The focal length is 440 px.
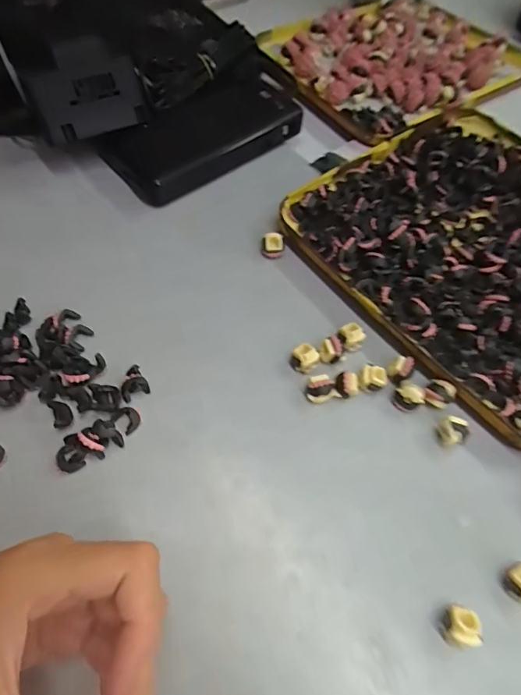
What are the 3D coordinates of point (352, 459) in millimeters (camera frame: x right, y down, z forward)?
(52, 63, 245)

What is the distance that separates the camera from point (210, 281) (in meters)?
0.31

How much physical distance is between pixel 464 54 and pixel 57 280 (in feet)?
1.55

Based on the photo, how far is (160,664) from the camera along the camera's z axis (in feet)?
0.62

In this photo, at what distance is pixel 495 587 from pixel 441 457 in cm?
6.6

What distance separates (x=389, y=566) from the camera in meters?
0.22

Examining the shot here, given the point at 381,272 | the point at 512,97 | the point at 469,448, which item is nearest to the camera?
the point at 469,448

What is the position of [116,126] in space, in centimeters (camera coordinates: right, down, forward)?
(-10.8, -16.6, 32.8)

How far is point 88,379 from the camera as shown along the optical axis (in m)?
0.25

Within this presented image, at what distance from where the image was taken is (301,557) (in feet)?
0.72

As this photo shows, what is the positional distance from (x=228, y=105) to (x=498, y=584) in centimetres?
40.5

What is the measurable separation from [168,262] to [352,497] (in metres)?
0.20

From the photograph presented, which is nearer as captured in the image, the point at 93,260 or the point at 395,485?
the point at 395,485

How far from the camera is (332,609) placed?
209 millimetres

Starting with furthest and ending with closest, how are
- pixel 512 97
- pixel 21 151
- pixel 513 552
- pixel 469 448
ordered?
pixel 512 97
pixel 21 151
pixel 469 448
pixel 513 552

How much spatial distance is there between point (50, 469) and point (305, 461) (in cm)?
13.6

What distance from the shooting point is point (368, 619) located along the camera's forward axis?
0.682 ft

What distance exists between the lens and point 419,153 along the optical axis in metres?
0.36

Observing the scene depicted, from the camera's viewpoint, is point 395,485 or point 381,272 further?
point 381,272

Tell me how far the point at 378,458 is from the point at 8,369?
0.21 metres

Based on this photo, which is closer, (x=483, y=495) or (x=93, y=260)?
(x=483, y=495)

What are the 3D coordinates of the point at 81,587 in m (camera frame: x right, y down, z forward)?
(-0.062, 0.083, 0.155)

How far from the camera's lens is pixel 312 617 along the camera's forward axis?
207 mm
